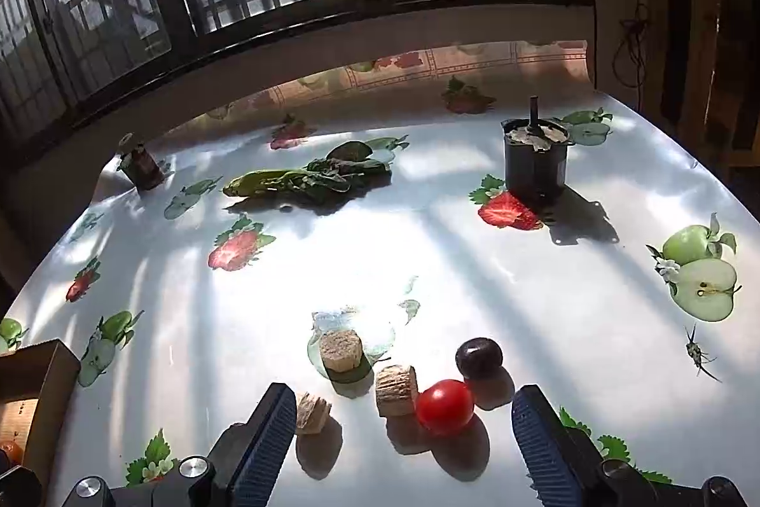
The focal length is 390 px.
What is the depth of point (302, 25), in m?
0.943
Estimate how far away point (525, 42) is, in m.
0.455
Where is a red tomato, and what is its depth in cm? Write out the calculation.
Position in the image: (445, 408)
Opposite edges: (422, 423), (470, 392)
Apparent span = √((470 - 422)² + (423 - 392)²) = 57 px
Physical span ≈ 2.9 cm
Distance from the camera = focal length · physical span / apparent span = 390 · 2.9 / 57 = 19.8 cm
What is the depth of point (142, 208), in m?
0.486
